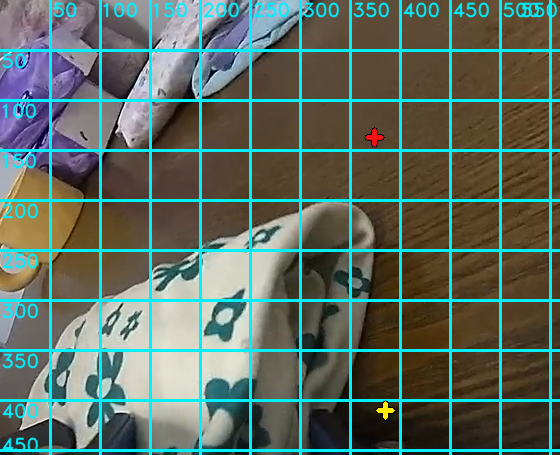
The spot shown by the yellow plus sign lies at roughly 15.4cm from the camera.
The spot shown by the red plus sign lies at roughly 22.6cm from the camera.
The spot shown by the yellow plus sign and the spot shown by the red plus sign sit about 11.6cm from each other.
